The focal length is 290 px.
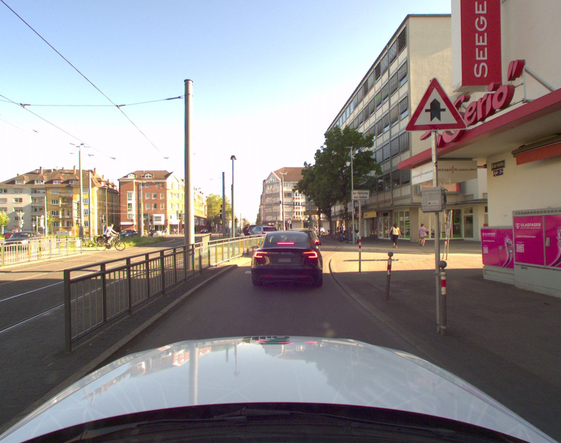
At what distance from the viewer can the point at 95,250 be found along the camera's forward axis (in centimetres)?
1785

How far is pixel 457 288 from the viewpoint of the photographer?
6.81 m

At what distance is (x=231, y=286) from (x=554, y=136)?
25.3 feet

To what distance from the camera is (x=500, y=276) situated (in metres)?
7.52

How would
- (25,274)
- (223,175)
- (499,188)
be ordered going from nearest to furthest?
(499,188), (25,274), (223,175)

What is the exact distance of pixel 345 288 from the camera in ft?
23.6

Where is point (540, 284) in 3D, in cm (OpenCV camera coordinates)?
(534, 129, 635)

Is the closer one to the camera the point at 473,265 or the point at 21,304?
the point at 21,304

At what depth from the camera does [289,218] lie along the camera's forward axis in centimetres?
7717

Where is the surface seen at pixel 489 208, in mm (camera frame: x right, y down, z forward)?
(5639, -340, 8304)

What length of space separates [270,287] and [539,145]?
6.53 metres

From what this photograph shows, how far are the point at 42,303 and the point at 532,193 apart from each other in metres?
10.8

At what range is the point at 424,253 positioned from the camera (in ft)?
54.1

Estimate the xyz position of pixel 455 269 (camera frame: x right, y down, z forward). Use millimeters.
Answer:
(5629, 1550, 9801)

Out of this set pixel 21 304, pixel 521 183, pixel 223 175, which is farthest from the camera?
pixel 223 175

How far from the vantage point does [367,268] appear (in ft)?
34.2

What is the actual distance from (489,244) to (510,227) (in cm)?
82

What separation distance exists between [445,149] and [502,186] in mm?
1696

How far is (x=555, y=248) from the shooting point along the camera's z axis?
6.05m

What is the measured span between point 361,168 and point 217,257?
70.3ft

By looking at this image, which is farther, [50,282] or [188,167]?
[188,167]

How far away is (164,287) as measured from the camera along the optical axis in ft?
19.7

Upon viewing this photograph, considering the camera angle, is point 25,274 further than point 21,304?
Yes
